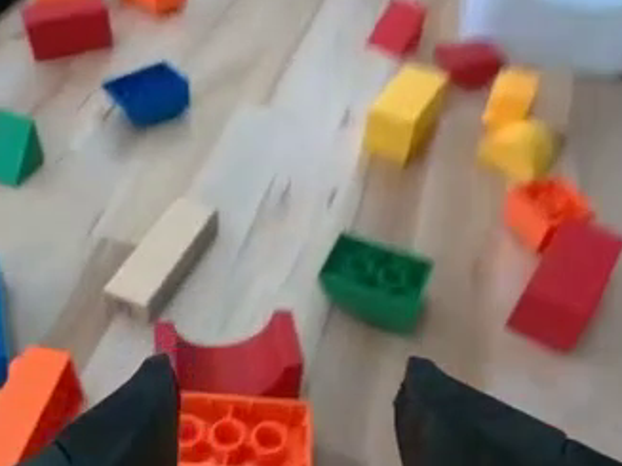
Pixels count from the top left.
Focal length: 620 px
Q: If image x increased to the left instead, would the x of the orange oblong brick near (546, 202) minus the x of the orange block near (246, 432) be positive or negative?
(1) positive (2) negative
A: 2
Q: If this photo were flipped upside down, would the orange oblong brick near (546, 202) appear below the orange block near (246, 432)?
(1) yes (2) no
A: 1
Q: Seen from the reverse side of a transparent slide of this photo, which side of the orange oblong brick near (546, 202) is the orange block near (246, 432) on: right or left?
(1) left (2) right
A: 2
